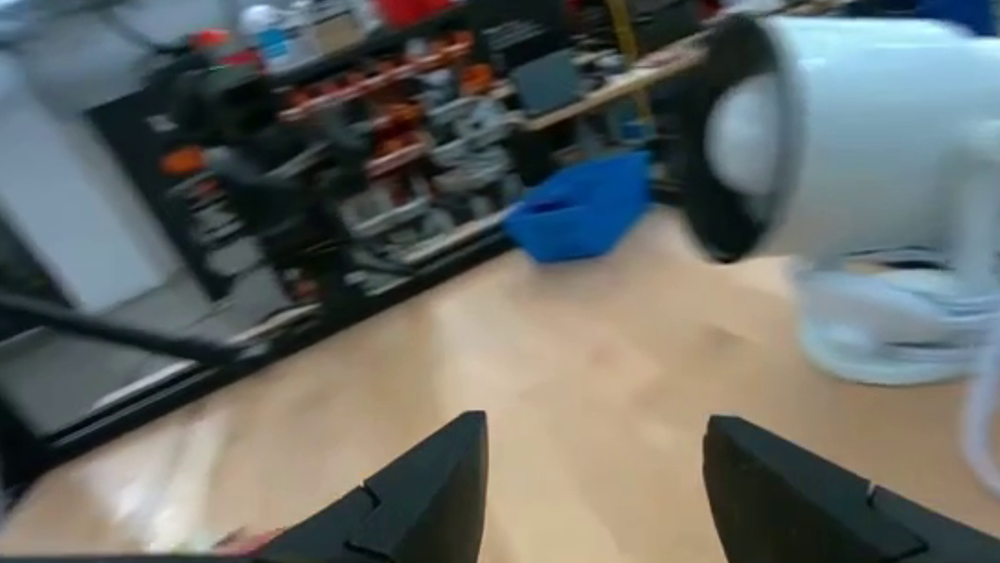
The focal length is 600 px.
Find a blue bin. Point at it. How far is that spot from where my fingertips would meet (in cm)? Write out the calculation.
Where the fingertips would meet: at (593, 434), depth ≈ 10.9 cm
Blue bin: at (579, 210), depth ≈ 56.3 cm
Ahead = object depth − fingertip depth = 56.3 − 10.9 = 45.4 cm
Right of the fingertips ≈ 3.1 cm
Down from the fingertips ≈ -13.4 cm
Total distance = √(ahead² + right² + down²) = √(45.4² + 3.1² + (-13.4)²) = 47.4 cm
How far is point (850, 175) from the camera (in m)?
0.233
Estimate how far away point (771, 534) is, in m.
0.080
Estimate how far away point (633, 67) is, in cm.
237.9
